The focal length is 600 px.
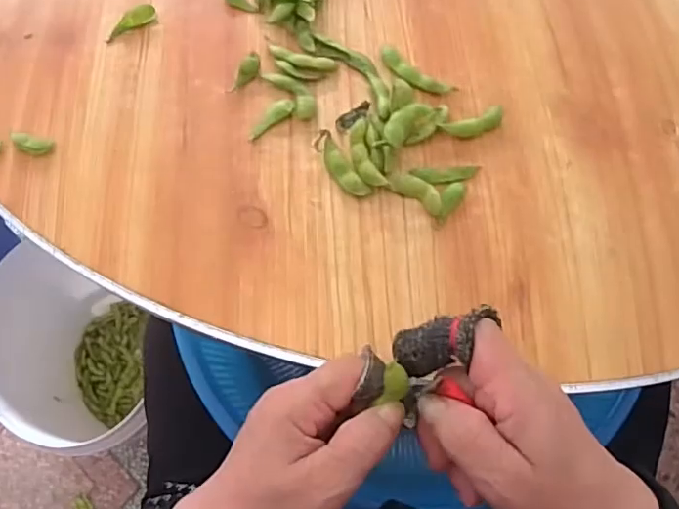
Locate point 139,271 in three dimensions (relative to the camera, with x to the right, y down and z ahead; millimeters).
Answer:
(-120, 8, 347)

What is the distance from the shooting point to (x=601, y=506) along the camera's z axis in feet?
0.797

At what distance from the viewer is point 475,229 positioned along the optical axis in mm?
354

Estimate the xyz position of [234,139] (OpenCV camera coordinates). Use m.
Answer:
(-0.066, -0.074, 0.372)

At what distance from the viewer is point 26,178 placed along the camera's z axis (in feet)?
1.201

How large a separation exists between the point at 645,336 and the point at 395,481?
206 millimetres

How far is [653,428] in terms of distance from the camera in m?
0.546

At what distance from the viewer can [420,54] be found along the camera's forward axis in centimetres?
39.3

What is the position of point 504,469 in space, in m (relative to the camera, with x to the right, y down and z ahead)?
(0.073, 0.092, 0.242)

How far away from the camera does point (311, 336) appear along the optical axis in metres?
0.334

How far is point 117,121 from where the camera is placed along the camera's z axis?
379 mm

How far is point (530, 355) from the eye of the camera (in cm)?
33.3

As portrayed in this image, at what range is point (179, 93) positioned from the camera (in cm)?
38.4

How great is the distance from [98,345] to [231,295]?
0.814 m
